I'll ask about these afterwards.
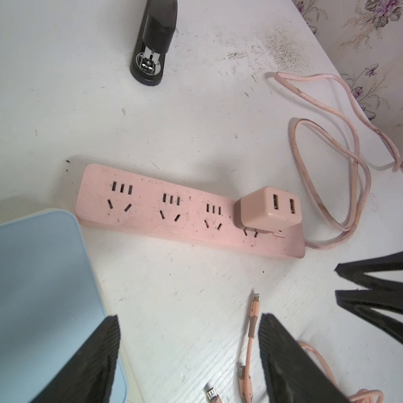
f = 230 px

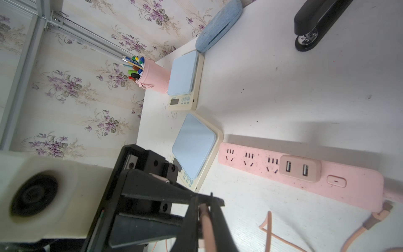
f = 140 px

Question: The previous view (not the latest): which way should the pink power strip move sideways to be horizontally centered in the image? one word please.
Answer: right

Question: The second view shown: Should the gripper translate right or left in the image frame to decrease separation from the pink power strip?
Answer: right

